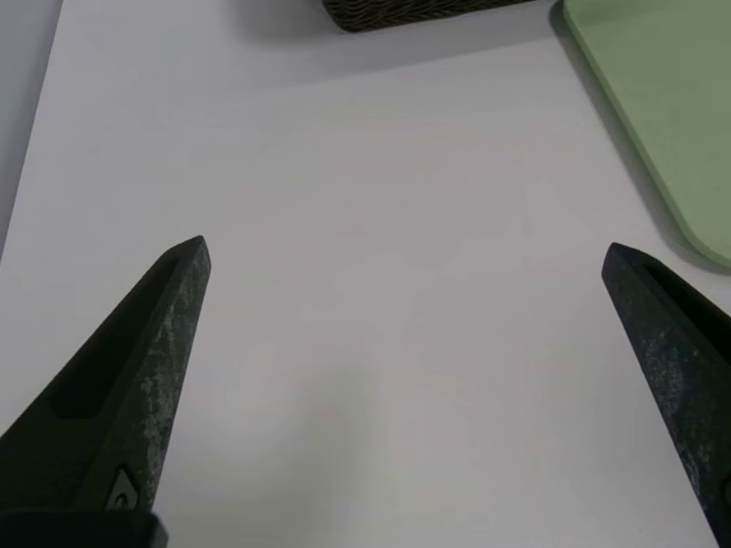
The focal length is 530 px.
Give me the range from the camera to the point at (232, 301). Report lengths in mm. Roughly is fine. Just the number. 320
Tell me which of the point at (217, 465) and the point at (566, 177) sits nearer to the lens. point at (217, 465)
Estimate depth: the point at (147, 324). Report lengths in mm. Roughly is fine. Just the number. 92
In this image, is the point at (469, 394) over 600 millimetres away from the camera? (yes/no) no
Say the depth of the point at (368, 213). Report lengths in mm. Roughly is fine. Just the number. 340
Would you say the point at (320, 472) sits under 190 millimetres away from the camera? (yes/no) no
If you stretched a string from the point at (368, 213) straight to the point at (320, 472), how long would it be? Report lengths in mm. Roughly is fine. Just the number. 159
